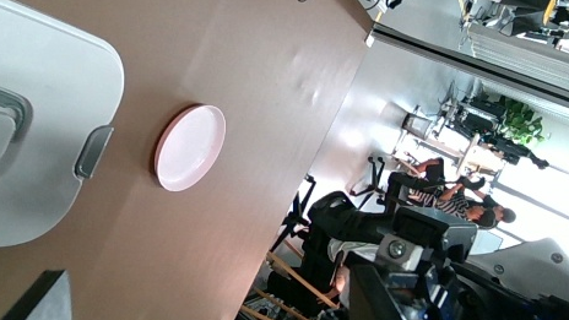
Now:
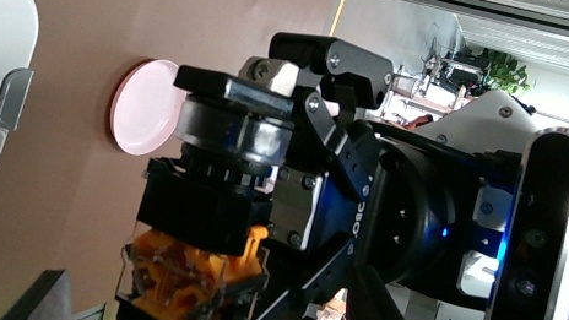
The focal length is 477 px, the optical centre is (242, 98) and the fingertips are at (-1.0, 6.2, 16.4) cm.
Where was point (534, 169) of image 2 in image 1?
out of view
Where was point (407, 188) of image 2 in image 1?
[477, 319]
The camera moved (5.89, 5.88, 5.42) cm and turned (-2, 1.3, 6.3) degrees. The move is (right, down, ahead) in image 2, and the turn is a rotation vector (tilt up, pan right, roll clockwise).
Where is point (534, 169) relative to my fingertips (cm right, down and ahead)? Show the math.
In image 1: out of view, so can't triangulate
Depth: about 19.2 cm
Right of the camera: about 11.9 cm
Down from the camera: about 2.9 cm
Offset = (right, down, depth) - fingertips = (11.9, 2.9, 19.2) - (-1.0, 6.2, 16.4) = (12.9, -3.3, 2.8) cm
Is that point where the fingertips would close? no
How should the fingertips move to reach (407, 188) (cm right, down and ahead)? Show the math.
In image 1: (477, 319)
Lens distortion: small
Without the rotation = (477, 319) rotated by (2, -1.3, -6.3) degrees = (482, 271)
Disparity in y = 271 - 188 = 83 px
Pixels from centre = 271 - 98 = 173 px
Depth = (focal length * move down - pixels from centre * move ahead) / disparity = (477 * 5.88 - 173 * 5.42) / 83 = (2804.76 - 937.66) / 83 = 1867.1 / 83 = 22.5 cm
Right of the camera = (x - centre x) * depth / focal length = (407 - 242) * 22.5 / 477 = 7.8 cm
Down from the camera = (y - centre y) * depth / focal length = (188 - 98) * 22.5 / 477 = 4.2 cm
Offset = (right, down, depth) - fingertips = (7.8, 4.2, 22.5) - (-1.0, 6.2, 16.4) = (8.8, -2.0, 6.1) cm
Is that point where the fingertips would close? no
